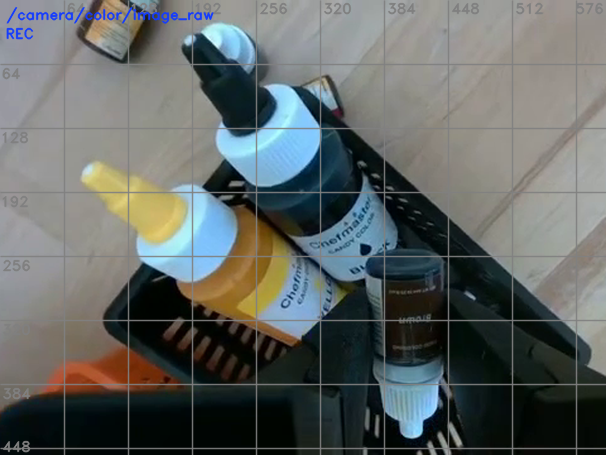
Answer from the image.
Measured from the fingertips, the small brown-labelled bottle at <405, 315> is 2 cm away.
